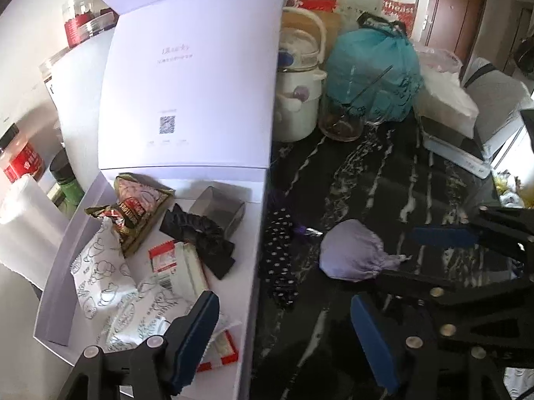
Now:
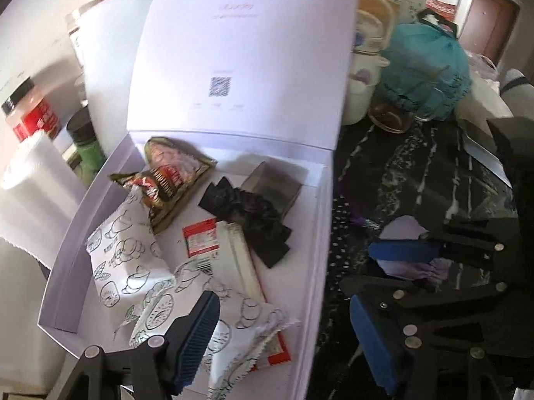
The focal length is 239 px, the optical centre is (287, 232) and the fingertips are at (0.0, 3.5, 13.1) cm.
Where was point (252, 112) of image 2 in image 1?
[195, 144]
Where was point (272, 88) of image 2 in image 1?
[210, 120]
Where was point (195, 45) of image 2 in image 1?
[144, 89]
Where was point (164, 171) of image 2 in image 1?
[128, 203]
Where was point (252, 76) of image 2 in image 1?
[194, 110]
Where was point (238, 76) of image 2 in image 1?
[181, 113]
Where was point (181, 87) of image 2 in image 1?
[137, 128]
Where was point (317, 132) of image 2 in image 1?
[252, 154]
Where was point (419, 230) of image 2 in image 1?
[363, 232]
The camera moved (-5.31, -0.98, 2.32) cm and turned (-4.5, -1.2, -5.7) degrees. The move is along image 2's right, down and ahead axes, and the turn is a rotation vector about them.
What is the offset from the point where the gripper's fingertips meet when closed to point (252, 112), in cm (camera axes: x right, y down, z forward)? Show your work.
In image 1: (195, 144)
Lens distortion: too large to triangulate
Estimated depth ≈ 21.6 cm
Right of the camera ≈ -3.5 cm
Down from the camera ≈ -12.1 cm
Offset = (right, down, depth) − fingertips = (-3.5, -12.1, 21.6) − (0.0, 3.5, 13.1) = (-3.5, -15.6, 8.5) cm
Between the fingers? no
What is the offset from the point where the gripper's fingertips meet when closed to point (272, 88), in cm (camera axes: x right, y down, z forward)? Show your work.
In image 1: (210, 120)
Lens distortion: too large to triangulate
Estimated depth ≈ 20.1 cm
Right of the camera ≈ -1.5 cm
Down from the camera ≈ -14.0 cm
Offset = (right, down, depth) − fingertips = (-1.5, -14.0, 20.1) − (0.0, 3.5, 13.1) = (-1.5, -17.5, 7.0) cm
Between the fingers? no
